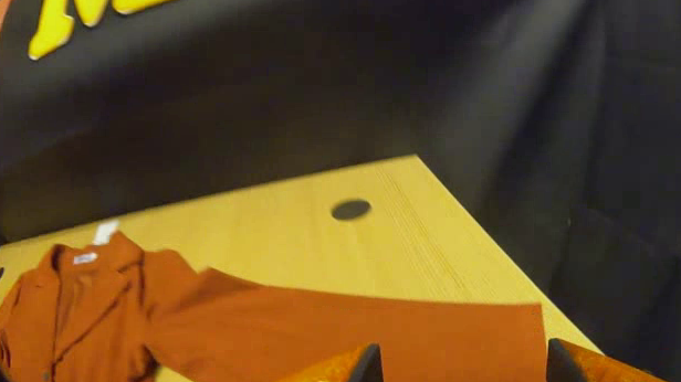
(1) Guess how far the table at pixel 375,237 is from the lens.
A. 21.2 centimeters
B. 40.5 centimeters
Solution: B.
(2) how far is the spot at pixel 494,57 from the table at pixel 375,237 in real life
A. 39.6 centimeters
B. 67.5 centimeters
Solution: A.
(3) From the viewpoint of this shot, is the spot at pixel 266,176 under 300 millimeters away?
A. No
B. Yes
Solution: A.
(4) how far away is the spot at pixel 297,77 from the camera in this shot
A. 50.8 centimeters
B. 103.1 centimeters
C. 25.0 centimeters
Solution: A.
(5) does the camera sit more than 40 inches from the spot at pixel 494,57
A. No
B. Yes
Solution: A.
